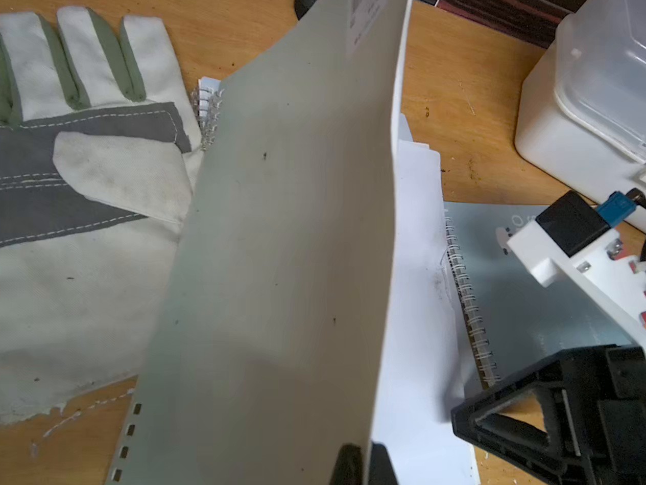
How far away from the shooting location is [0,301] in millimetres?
193

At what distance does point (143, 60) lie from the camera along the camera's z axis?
0.912 feet

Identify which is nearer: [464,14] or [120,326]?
[120,326]

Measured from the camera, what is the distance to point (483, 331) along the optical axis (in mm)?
256

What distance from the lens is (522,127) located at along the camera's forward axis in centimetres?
35.9

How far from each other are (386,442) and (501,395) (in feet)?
0.248

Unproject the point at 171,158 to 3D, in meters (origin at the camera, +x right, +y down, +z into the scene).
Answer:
(-0.104, -0.054, 0.252)

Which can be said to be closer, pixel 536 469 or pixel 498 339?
pixel 536 469

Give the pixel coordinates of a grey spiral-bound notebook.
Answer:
(543, 295)

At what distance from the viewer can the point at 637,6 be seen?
29.2cm

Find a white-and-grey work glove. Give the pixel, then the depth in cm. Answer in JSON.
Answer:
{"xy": [66, 220], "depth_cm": 21.7}

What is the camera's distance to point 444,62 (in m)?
0.396

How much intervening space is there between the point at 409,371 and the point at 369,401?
15.9cm

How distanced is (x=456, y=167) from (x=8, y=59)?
1.139 ft

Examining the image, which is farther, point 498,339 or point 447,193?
point 447,193

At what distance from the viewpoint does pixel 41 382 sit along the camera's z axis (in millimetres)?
182

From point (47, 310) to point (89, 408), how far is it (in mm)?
55

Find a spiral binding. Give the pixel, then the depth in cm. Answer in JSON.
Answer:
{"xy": [207, 109], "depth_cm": 26.7}

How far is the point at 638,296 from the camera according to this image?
0.513ft

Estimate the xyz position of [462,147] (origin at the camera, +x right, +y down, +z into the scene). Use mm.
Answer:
(144, -90, 345)

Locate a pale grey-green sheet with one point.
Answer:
(277, 273)
